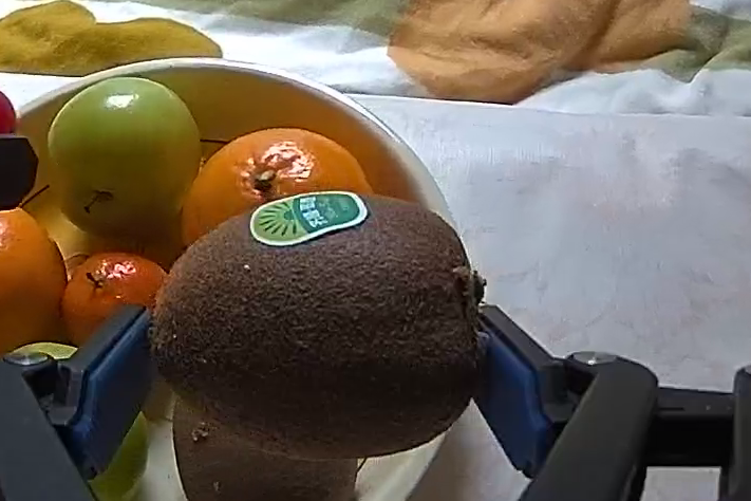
**Suppose the green apple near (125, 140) and the brown kiwi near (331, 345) swapped positions. From the camera's view, which side of the green apple would the brown kiwi sit on, left or right?**
Left

**Does the green apple lie within pixel columns width / 2 to width?**
No

**If the items were numbered upward starting from the bottom of the picture, which of the green apple or the brown kiwi gets the smaller number?**
The brown kiwi

**If they were matching objects, which would take up more pixels in this wrist-camera shot, the green apple or the brown kiwi?**
The brown kiwi

